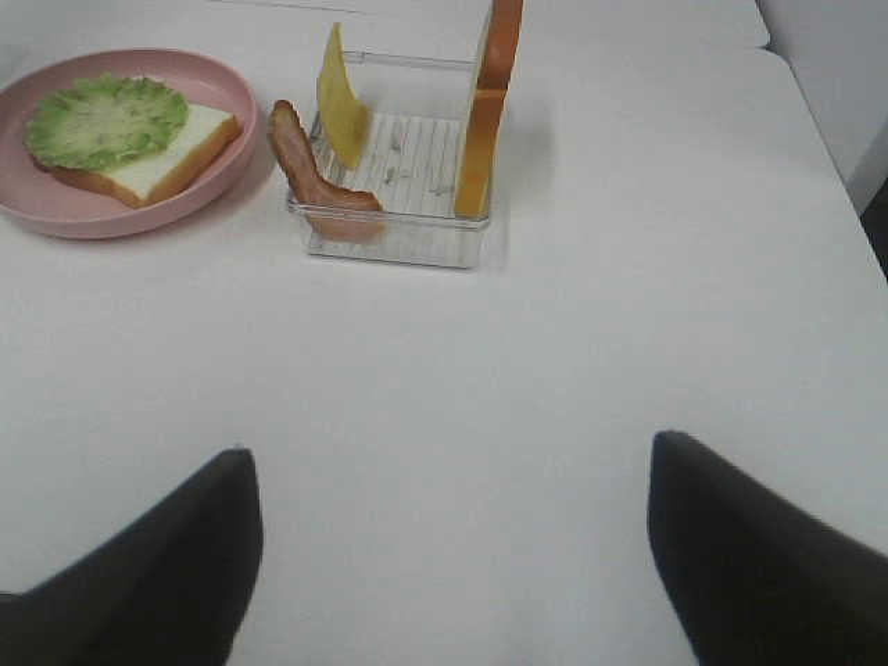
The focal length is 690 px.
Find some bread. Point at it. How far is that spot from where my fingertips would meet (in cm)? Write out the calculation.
Where the fingertips would meet: pixel (446, 488), depth ≈ 12.0 cm
Bread: pixel (146, 181), depth ≈ 47.8 cm
Forward = object depth - fingertip depth = 47.8 - 12.0 = 35.8 cm
Right of the fingertips ≈ -20.4 cm
Down from the fingertips ≈ -11.8 cm
Distance = √(forward² + right² + down²) = √(35.8² + (-20.4)² + (-11.8)²) = 42.9 cm
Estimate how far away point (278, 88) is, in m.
0.59
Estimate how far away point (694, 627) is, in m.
0.10
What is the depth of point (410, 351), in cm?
42.3
